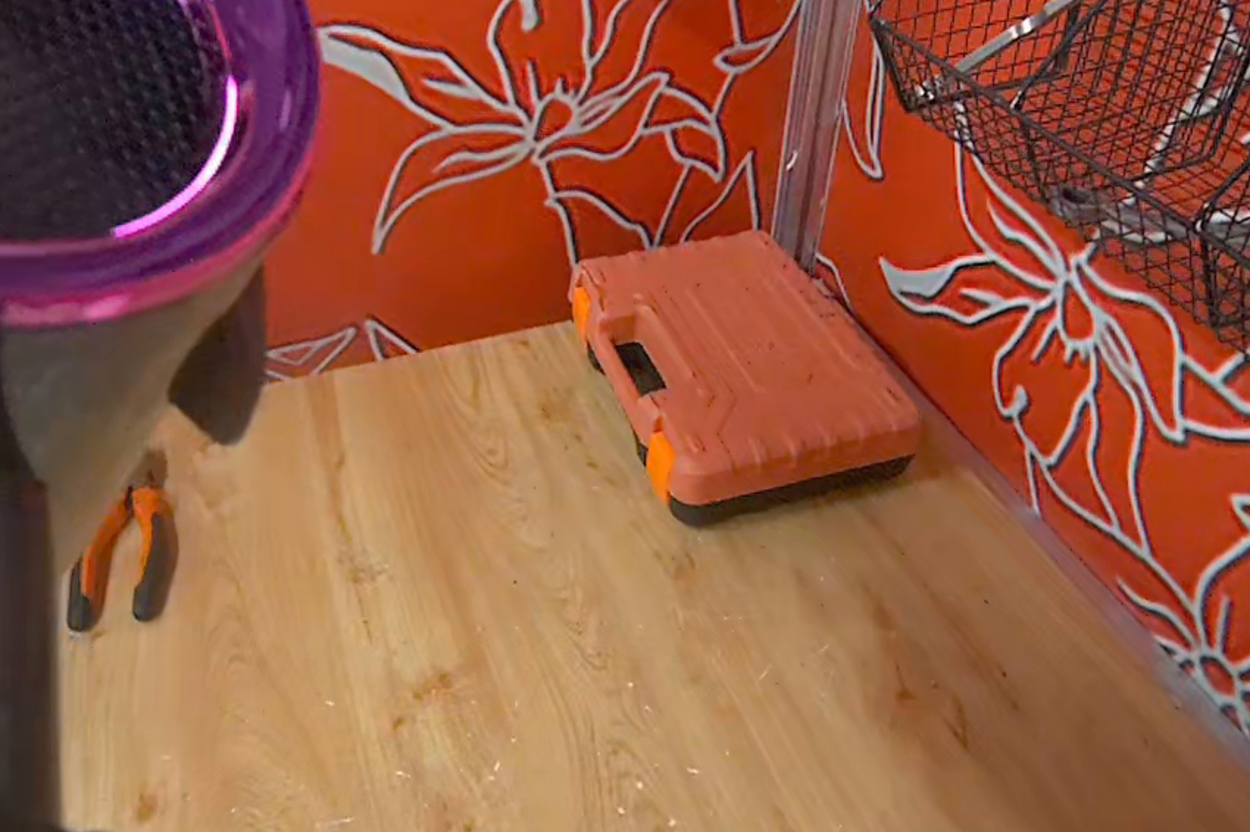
Query: the orange case, width
In centimeters, please. Return JSON.
Result: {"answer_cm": 19.7}
Query: Tell me the distance between the camera and the orange case. In centimeters, please. Return JSON.
Result: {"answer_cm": 71.1}
